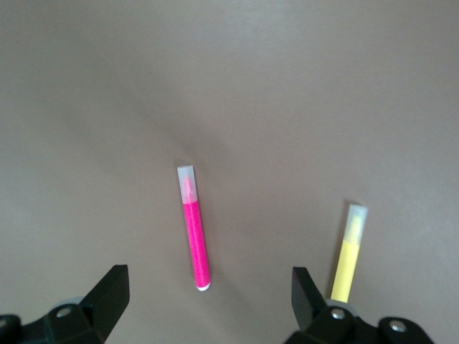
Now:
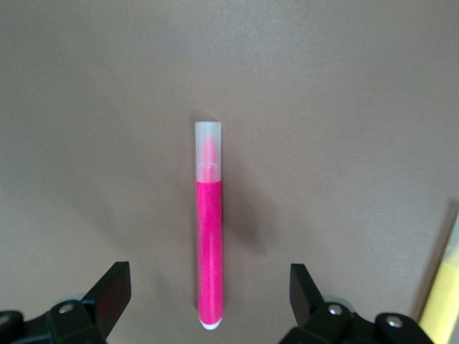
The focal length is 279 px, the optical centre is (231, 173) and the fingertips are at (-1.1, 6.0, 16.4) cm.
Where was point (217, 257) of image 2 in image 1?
[201, 246]
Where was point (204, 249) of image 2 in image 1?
[192, 242]
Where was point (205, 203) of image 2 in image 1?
[189, 215]
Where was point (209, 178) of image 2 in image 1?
[190, 200]
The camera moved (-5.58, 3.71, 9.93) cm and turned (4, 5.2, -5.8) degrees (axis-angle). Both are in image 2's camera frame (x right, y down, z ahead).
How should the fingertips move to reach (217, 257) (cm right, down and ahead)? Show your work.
Same point in image 1: (201, 246)
Lens distortion: small
With the camera's turn undone = (201, 246) rotated by (-4, -5.2, 5.8) degrees = (166, 264)
Parallax in x = 166 − 217 = -51 px
Pixels from centre = 166 − 231 = -65 px
Depth = (focal length × move right − pixels from centre × move ahead) / parallax = (279 × (-5.58) − (-65) × 9.93) / (-51) = (-1556.82 − (-645.45)) / (-51) = -911.37 / (-51) = 17.9 cm
Right of the camera = (x − centre x) × depth / focal length = (217 − 231) × 17.9 / 279 = -0.9 cm
Down from the camera = (y − centre y) × depth / focal length = (257 − 173) × 17.9 / 279 = 5.4 cm
Offset = (right, down, depth) − fingertips = (-0.9, 5.4, 17.9) − (-1.1, 6.0, 16.4) = (0.2, -0.6, 1.5) cm
Between the fingers? no
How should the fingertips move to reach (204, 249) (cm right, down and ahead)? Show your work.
Same point in image 1: (192, 242)
Lens distortion: small
With the camera's turn undone = (192, 242) rotated by (-4, -5.2, 5.8) degrees = (157, 259)
Parallax in x = 157 − 204 = -47 px
Pixels from centre = 157 − 231 = -74 px
Depth = (focal length × move right − pixels from centre × move ahead) / parallax = (279 × (-5.58) − (-74) × 9.93) / (-47) = (-1556.82 − (-734.82)) / (-47) = -822 / (-47) = 17.5 cm
Right of the camera = (x − centre x) × depth / focal length = (204 − 231) × 17.5 / 279 = -1.7 cm
Down from the camera = (y − centre y) × depth / focal length = (249 − 173) × 17.5 / 279 = 4.8 cm
Offset = (right, down, depth) − fingertips = (-1.7, 4.8, 17.5) − (-1.1, 6.0, 16.4) = (-0.6, -1.2, 1.1) cm
Between the fingers? maybe
